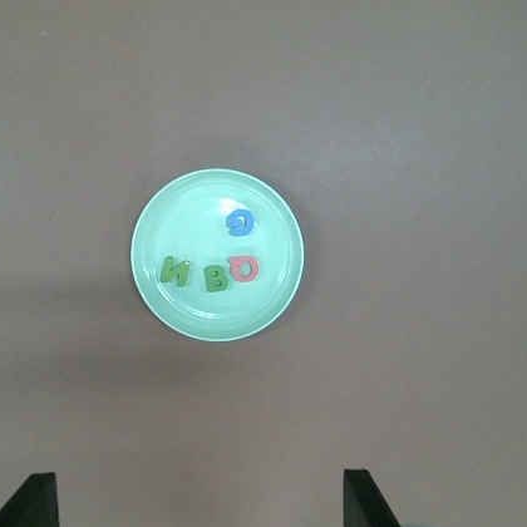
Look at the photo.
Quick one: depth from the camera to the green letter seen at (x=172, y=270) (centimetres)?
57.9 centimetres.

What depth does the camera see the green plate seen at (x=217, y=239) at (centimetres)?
57.3 centimetres.

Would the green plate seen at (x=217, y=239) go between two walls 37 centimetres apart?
Yes.

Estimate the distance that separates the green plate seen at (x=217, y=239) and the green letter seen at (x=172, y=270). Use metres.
0.065 metres.

